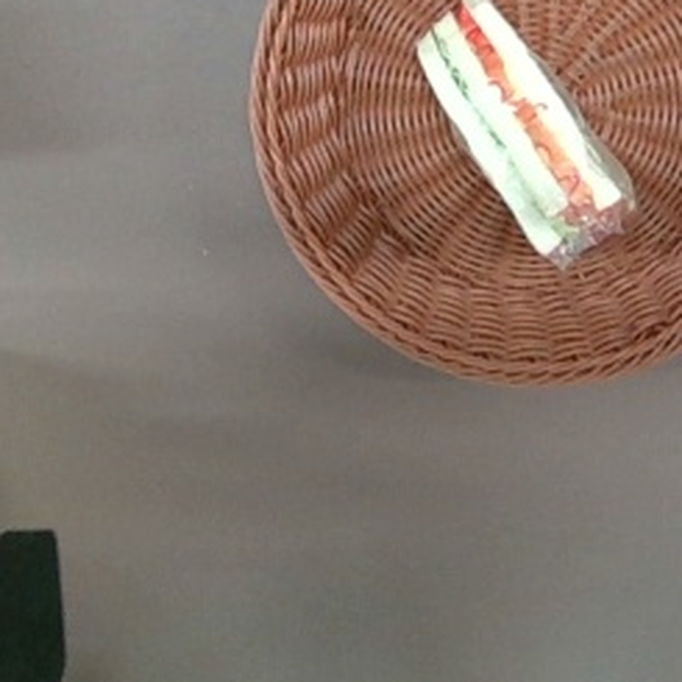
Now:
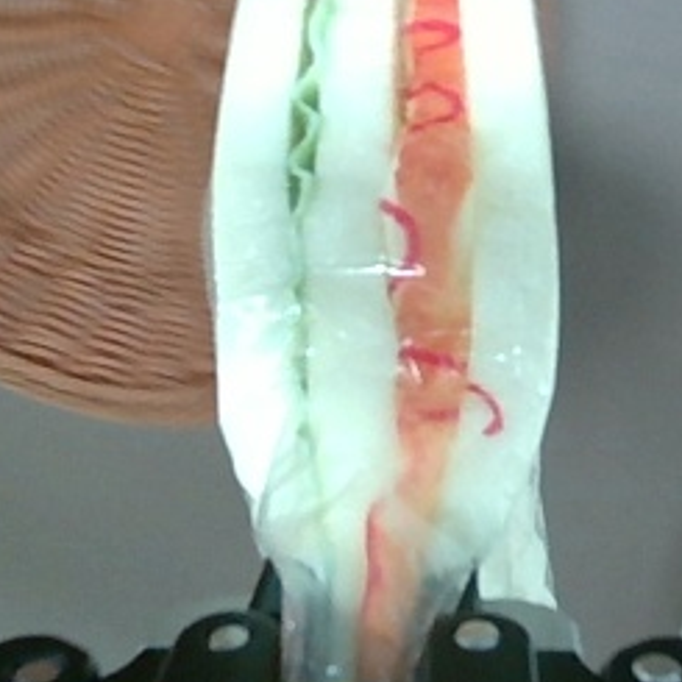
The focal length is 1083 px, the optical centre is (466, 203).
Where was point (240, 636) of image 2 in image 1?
on the gripper
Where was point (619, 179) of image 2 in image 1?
out of view
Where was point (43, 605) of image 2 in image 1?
[542, 560]
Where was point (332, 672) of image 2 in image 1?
moved
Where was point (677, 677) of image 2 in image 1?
on the gripper
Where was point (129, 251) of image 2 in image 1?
[550, 272]
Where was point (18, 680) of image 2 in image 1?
on the gripper
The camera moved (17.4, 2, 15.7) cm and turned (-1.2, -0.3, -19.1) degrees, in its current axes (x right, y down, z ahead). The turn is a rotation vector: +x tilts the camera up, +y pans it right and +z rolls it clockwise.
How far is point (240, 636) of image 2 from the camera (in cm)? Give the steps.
In image 1: it moves with the camera, so can't triangulate
Estimated depth ~ 11.6 cm
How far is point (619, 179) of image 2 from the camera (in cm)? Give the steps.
In image 1: out of view, so can't triangulate
Estimated depth ~ 42.4 cm
